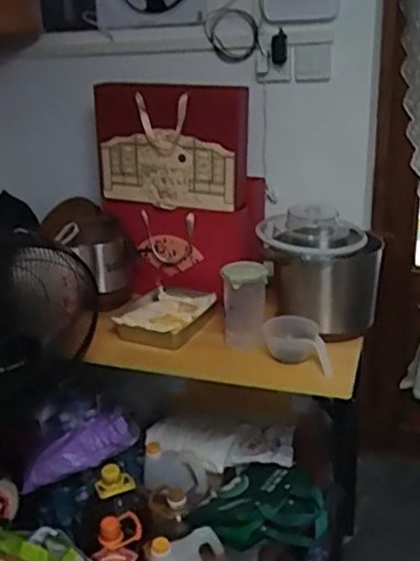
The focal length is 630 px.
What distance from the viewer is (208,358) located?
1.49 metres

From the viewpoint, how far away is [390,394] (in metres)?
2.23

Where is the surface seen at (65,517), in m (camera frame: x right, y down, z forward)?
(-0.431, 0.704, 1.882)

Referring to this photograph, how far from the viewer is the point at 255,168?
1.73 metres

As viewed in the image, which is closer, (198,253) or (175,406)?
(198,253)

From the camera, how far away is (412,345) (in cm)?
214.5

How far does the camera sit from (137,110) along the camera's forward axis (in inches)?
60.16

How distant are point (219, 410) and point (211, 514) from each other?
34.4 centimetres

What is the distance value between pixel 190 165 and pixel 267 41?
36.4cm

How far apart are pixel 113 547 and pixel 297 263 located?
800 millimetres

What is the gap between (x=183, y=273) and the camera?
5.584 feet

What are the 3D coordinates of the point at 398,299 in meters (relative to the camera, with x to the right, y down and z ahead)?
(0.605, 0.060, 2.071)

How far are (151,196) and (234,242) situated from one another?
0.25 m

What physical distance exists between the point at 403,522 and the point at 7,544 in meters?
1.28

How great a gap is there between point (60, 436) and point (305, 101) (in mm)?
1144

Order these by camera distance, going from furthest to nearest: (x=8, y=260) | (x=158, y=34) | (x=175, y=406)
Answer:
(x=175, y=406)
(x=158, y=34)
(x=8, y=260)

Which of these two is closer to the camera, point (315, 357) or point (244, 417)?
point (315, 357)

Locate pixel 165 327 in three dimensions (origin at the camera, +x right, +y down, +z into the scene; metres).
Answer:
(-0.104, 0.109, 1.460)

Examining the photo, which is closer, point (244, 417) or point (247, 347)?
point (247, 347)

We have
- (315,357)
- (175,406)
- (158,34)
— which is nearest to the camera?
(315,357)

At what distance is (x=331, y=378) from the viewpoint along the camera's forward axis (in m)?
1.36

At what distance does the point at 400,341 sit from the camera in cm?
214.2

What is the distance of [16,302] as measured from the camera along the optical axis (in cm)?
123.9
